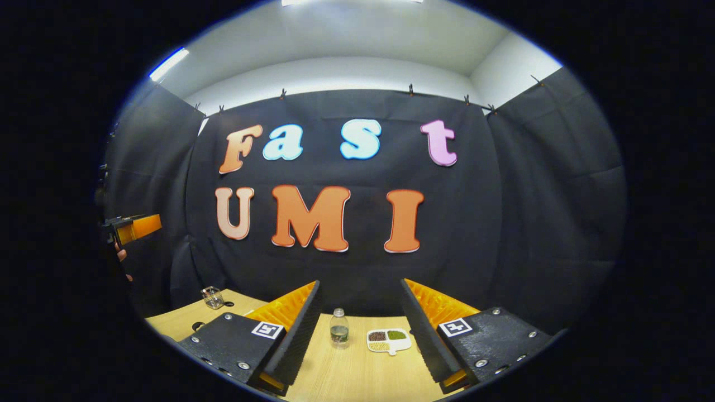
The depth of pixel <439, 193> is 0.690 metres.
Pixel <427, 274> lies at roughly 0.677 metres from the camera.
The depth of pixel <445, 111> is 0.729 metres.
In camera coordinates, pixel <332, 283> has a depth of 0.684 metres.
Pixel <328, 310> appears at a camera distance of 0.676 metres.
